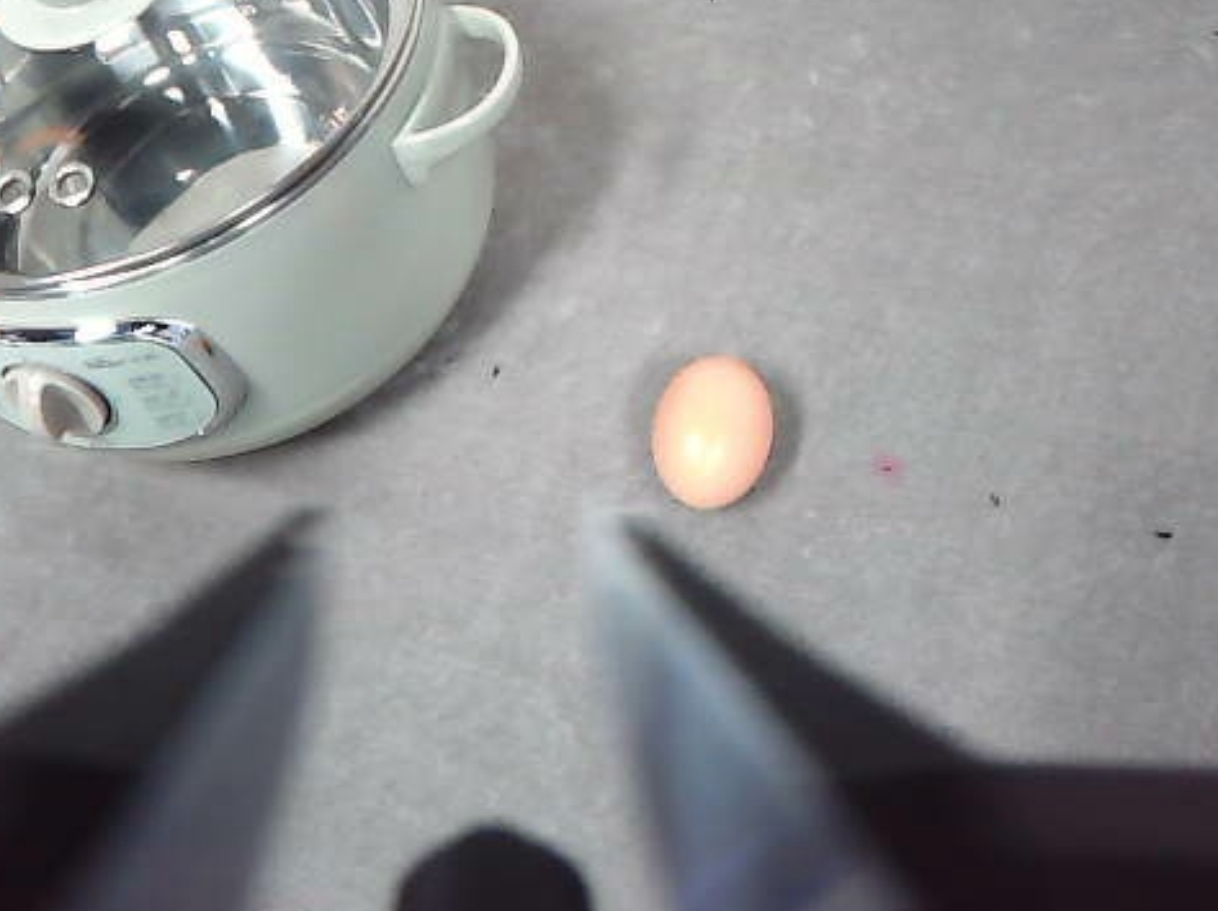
**Question:** If the left arm grips the egg seen at (712, 415) across its width and the right arm grips the lid the same way, which arm's gripper is open wider, left arm or right arm?
**Answer:** Right arm.

**Question:** In top-left-origin pixel coordinates, is the y of the egg seen at (712, 415) minus the y of the lid positive or negative?
**Answer:** Positive.

**Question:** True or false: from the camera, it is false that the lid is right of the egg seen at (712, 415)?
**Answer:** True.

**Question:** Which direction, right or left as seen in the image, should the pot handle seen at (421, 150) be nudged to get it farther from the lid?
**Answer:** Right.

**Question:** Turn the picture a quarter turn counterclockwise: would the pot handle be below or above the egg seen at (712, 415)?
**Answer:** Below.

